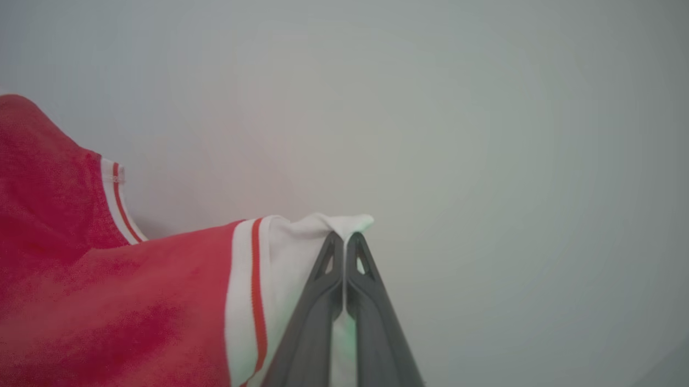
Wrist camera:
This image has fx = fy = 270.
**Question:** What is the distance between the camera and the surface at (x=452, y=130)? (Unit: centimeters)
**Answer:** Estimated at 22.9 centimeters.

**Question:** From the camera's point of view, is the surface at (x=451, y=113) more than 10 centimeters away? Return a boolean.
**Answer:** true

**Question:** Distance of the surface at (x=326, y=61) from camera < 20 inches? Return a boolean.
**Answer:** true

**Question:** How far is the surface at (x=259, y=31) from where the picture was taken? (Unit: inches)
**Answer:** Depth: 9.2 inches.

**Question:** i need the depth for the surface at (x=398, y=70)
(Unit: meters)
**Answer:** Somewhere near 0.228 meters.

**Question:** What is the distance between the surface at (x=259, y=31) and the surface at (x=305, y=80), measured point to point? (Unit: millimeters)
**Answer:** It's about 58 millimeters.

